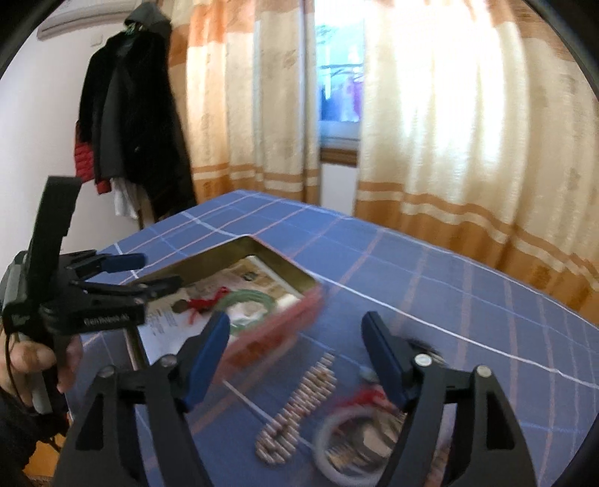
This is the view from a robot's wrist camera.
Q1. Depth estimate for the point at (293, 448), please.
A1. approximately 5.1 in

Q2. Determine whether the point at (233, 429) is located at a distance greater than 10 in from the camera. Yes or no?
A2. no

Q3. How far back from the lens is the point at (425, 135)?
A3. approximately 19.7 in

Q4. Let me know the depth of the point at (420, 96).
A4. approximately 17.8 in

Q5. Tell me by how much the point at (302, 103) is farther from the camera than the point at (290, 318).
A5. approximately 17.6 in

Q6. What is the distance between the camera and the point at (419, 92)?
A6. approximately 17.7 in

